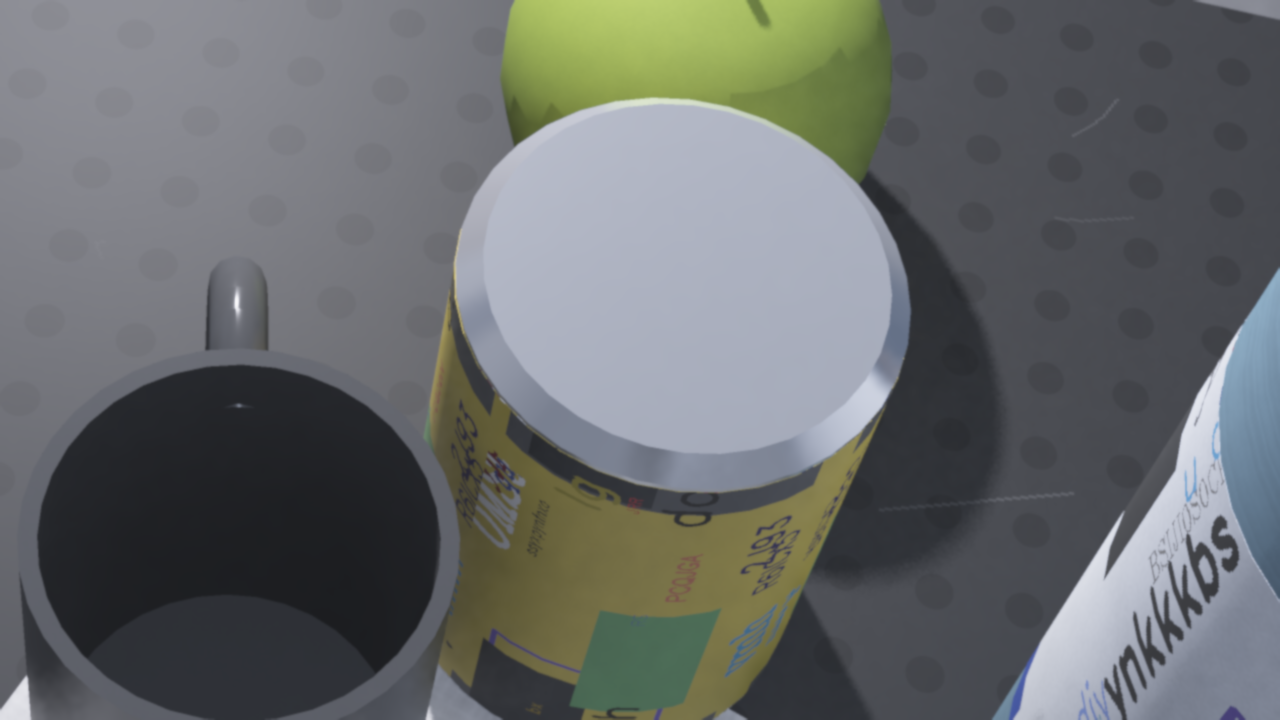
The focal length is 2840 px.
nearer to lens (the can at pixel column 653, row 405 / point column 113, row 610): The can at pixel column 653, row 405.
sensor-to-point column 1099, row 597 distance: 18in.
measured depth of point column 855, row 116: 21in.
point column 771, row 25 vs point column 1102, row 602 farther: Point column 771, row 25.
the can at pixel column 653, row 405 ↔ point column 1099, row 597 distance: 3in.
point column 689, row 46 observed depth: 21in.
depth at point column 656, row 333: 18in.
